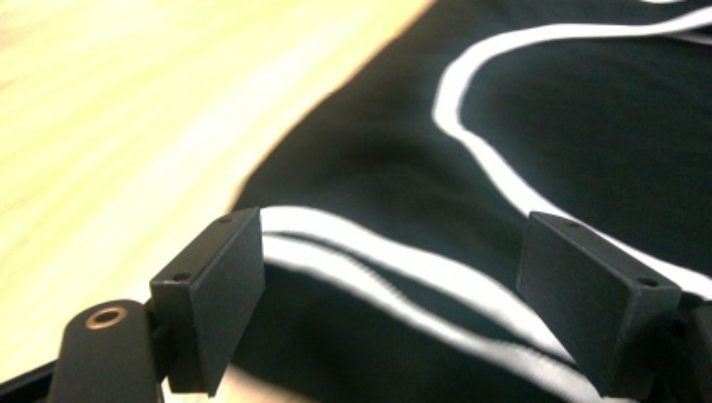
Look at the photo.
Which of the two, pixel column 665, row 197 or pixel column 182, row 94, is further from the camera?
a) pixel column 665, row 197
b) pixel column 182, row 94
b

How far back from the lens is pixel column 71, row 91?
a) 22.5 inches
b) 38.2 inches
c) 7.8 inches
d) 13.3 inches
c

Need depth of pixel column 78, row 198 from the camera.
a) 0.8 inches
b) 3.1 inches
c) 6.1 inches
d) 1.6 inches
c

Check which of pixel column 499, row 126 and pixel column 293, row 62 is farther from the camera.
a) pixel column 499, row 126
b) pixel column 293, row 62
b

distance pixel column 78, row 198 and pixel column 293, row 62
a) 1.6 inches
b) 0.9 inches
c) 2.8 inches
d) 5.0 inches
d

